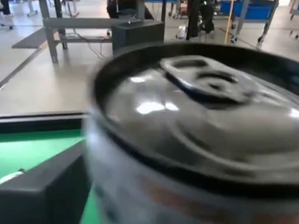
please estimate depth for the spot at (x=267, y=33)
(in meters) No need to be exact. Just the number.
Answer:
4.4
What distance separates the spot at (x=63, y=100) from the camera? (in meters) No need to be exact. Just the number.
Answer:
1.9
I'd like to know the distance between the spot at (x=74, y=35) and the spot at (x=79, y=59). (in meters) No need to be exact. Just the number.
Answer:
0.4
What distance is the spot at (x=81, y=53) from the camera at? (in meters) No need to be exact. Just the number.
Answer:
3.0
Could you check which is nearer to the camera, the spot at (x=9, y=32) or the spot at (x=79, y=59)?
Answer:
spot at (x=79, y=59)
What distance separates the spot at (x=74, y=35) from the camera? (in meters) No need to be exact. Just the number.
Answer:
2.9
